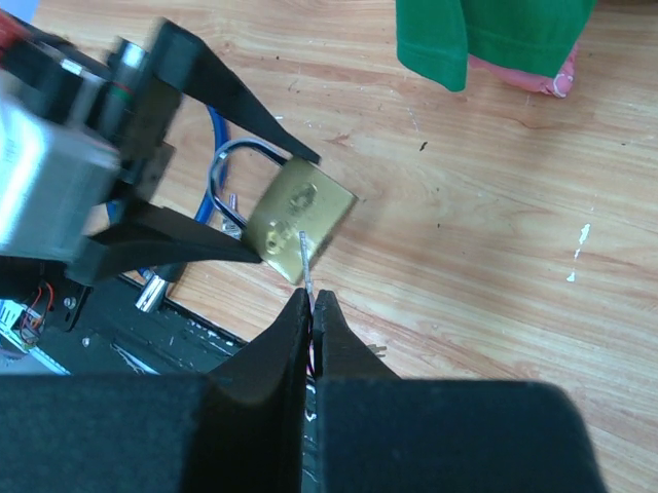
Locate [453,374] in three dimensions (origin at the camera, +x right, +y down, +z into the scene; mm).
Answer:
(93, 95, 326)

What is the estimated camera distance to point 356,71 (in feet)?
1.341

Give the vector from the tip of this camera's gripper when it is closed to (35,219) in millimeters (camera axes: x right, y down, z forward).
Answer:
(-81, -26, -21)

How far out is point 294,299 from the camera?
0.438 feet

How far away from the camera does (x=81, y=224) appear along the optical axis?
0.464 feet

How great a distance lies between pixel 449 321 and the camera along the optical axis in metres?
0.334

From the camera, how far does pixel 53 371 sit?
506 millimetres

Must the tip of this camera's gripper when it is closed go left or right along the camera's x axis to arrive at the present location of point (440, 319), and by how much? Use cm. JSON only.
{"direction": "right", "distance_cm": 9.0}

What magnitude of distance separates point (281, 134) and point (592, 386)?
0.257 meters

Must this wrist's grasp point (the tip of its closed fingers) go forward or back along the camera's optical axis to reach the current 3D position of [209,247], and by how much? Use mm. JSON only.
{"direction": "forward", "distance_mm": 100}

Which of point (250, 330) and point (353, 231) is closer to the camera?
point (353, 231)

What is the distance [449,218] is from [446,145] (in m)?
0.062

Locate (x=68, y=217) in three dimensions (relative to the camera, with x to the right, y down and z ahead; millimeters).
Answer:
(-80, -9, 136)

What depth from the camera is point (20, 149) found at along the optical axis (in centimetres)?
12.1

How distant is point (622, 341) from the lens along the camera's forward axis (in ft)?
0.935

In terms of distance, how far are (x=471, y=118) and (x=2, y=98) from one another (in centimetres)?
31.6

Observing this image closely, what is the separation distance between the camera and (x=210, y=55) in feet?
0.610

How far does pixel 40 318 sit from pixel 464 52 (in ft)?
1.787

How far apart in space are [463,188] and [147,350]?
0.347 m

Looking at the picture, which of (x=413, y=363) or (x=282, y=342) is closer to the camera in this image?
(x=282, y=342)

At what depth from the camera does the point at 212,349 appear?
423mm

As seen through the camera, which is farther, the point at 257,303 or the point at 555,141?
the point at 257,303

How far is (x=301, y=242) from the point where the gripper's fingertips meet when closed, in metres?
0.107

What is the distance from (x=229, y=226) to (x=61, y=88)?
1.011 ft

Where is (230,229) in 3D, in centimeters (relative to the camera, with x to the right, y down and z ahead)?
(-9.5, -1.6, 43.0)

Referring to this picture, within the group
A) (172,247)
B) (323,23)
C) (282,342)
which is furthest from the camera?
(323,23)

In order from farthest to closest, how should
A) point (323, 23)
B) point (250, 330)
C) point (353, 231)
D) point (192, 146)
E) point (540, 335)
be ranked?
point (192, 146) > point (323, 23) > point (250, 330) > point (353, 231) > point (540, 335)
